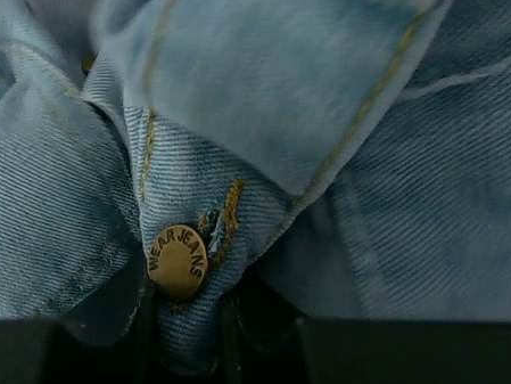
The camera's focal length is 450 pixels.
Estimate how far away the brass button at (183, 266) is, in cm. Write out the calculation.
Actual size ~ 1.3 cm
Endpoints: (156, 239), (200, 283)
Apparent size = sqrt((200 - 156)**2 + (283 - 239)**2) = 62 px
Distance from the camera = focal length * actual size / apparent size = 450 * 1.3 / 62 = 9.4 cm
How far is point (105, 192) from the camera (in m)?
0.105
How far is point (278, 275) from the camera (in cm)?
11.4
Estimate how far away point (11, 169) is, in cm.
10.4
